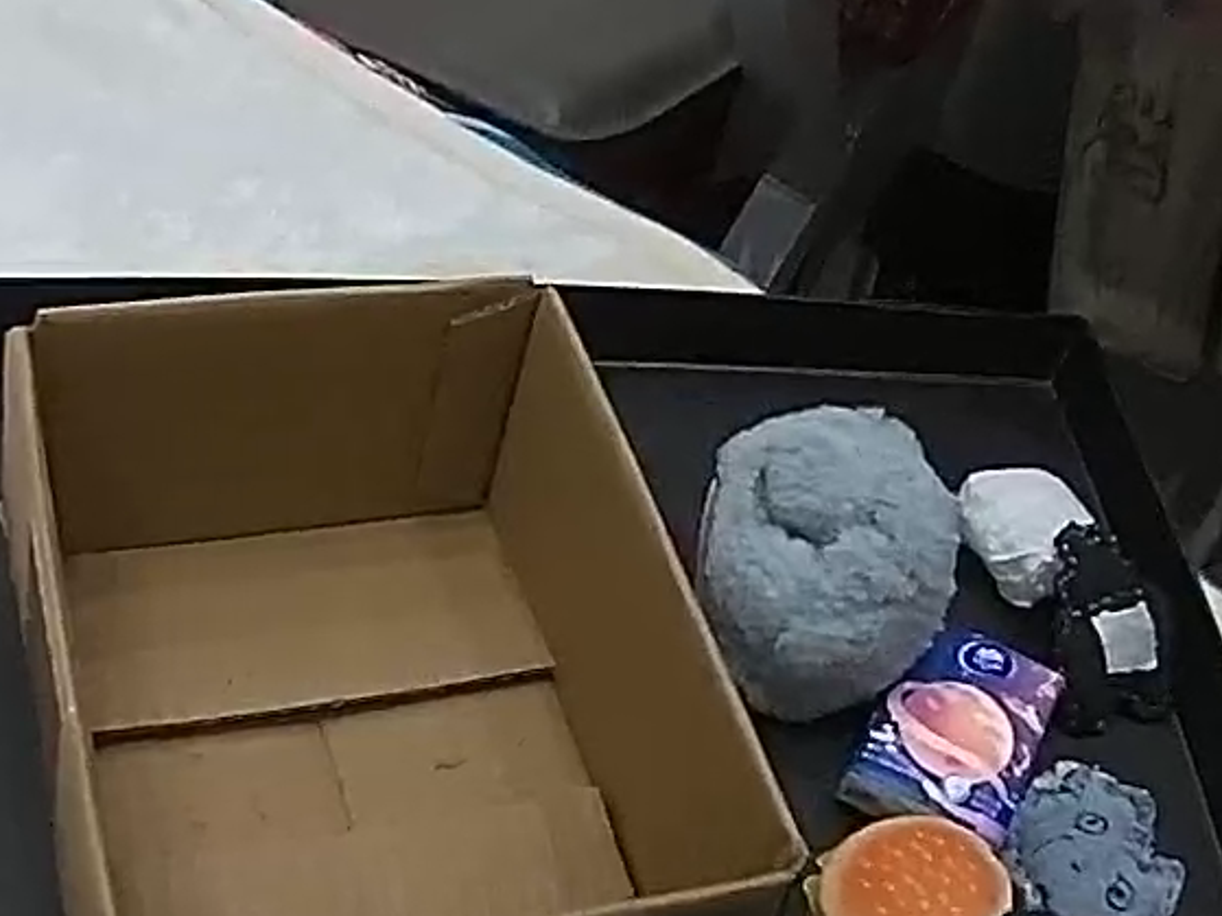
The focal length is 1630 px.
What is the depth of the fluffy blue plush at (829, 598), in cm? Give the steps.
Real size ≈ 9.3 cm
Edge pixels: (829, 407), (829, 715)
Size in the image = 715 - 407 = 308 px
Distance from the camera = focal length · real size / size in the image = 1630 · 9.3 / 308 = 49.2 cm
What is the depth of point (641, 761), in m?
0.424
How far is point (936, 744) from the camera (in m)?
0.469
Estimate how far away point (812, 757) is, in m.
0.485
